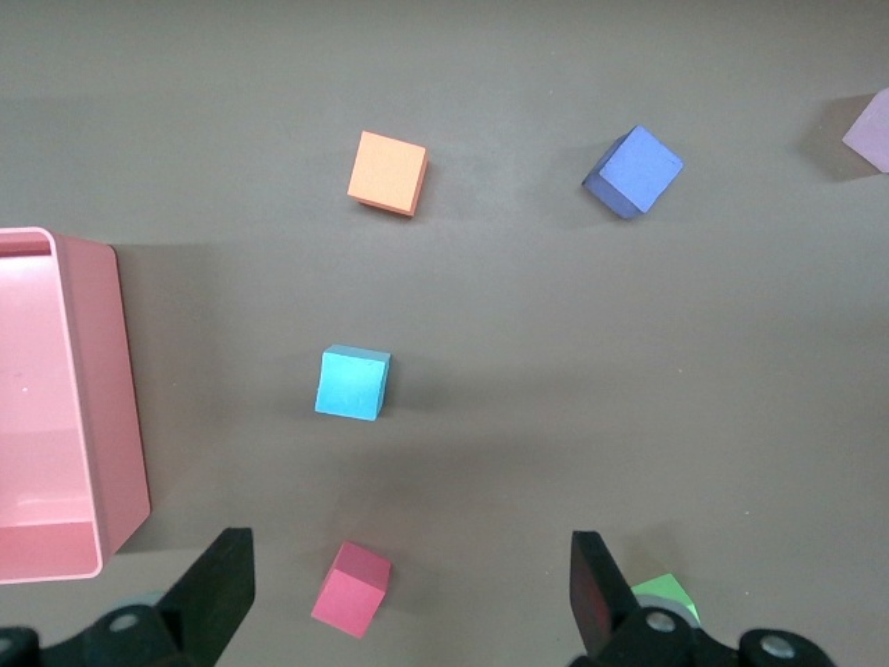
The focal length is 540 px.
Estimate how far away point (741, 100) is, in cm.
55.2
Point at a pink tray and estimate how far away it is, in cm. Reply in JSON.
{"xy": [72, 464], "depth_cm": 58.5}
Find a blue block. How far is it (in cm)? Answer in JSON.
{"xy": [636, 167], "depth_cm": 49.9}
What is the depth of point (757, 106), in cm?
55.3
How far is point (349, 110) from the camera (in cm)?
54.5
